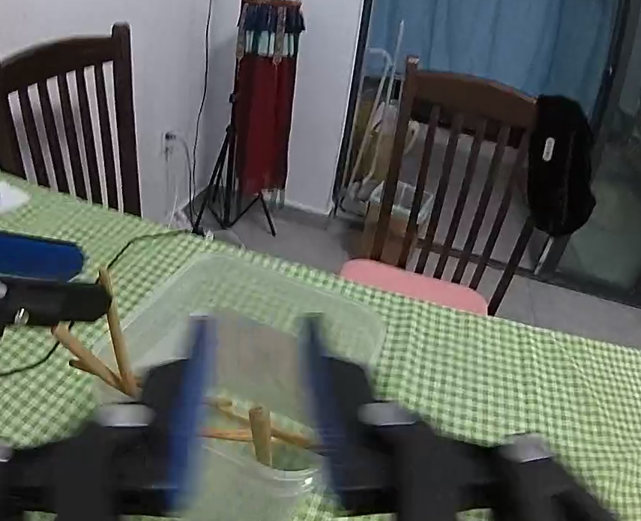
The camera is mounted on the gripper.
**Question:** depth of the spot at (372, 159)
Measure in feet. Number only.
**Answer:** 7.6

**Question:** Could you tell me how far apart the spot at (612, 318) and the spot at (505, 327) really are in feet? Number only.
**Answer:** 5.8

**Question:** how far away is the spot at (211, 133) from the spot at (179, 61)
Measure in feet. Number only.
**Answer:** 1.3

